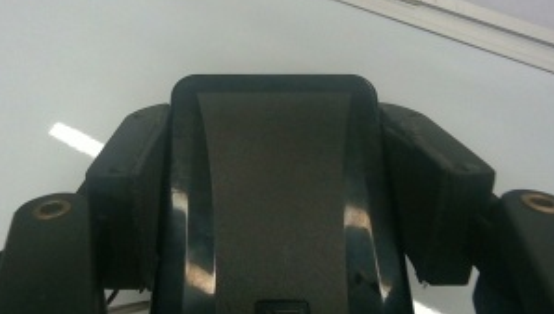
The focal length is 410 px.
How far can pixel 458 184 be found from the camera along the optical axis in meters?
0.072

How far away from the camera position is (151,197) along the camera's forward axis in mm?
77

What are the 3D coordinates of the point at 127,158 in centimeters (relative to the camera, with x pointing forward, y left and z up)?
(7.2, 2.7, 0.0)

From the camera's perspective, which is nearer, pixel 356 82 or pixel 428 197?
pixel 428 197

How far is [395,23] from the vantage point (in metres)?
0.145

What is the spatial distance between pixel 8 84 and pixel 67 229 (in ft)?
0.318

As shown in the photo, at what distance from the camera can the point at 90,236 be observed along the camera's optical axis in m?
0.060

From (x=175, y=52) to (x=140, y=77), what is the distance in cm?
1.5

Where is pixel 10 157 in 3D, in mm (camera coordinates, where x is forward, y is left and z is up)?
(118, 82, 0)

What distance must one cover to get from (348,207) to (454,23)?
97mm

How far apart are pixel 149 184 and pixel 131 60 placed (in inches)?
2.95

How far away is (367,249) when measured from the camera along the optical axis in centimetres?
7.9

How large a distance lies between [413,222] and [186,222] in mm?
44

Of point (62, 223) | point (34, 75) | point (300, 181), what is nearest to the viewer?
point (62, 223)

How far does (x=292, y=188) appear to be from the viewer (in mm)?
82

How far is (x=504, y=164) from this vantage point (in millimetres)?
126

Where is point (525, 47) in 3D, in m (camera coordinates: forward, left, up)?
(0.142, -0.084, 0.037)

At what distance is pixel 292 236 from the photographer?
0.254ft

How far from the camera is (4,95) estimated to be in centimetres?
12.7

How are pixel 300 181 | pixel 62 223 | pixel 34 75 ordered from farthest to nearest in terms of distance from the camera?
pixel 34 75 → pixel 300 181 → pixel 62 223

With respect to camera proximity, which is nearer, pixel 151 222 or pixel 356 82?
pixel 151 222

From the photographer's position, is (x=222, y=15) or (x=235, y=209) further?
(x=222, y=15)

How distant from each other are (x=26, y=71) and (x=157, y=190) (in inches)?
3.46
